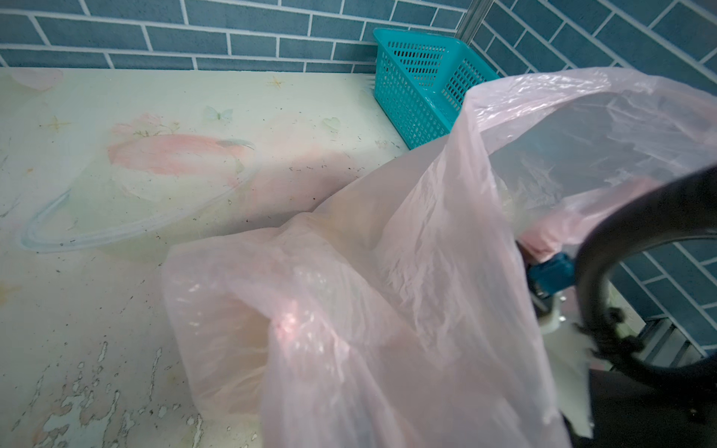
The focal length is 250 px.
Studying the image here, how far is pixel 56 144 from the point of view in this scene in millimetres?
320

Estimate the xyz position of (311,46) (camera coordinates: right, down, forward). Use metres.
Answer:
(-0.081, -0.392, 0.532)

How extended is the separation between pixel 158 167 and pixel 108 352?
22.1 cm

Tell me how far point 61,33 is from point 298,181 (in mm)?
396

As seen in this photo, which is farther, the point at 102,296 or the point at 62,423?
the point at 102,296

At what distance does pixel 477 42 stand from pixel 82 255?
2.957 ft

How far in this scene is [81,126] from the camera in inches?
13.44

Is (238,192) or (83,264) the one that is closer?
(83,264)

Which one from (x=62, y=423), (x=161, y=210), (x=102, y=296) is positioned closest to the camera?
(x=62, y=423)

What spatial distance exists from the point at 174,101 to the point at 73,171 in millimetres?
170

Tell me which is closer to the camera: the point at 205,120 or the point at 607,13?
the point at 205,120

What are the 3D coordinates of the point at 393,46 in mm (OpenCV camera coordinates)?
(91, -382, 519)

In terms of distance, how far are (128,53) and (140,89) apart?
79 millimetres

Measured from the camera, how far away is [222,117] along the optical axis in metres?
0.41

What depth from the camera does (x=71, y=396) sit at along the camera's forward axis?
0.22 m

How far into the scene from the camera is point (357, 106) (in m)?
0.53

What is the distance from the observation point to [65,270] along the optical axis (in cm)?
26.0

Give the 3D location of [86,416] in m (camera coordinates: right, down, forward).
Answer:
(-0.226, 0.138, 0.215)

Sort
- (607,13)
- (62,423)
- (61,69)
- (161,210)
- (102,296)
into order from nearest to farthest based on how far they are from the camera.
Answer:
(62,423), (102,296), (161,210), (61,69), (607,13)

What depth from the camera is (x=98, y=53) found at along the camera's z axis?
0.40m

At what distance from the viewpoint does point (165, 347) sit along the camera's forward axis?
0.25 m

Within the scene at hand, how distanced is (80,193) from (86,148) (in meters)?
0.07

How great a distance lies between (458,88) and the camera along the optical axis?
61.4cm
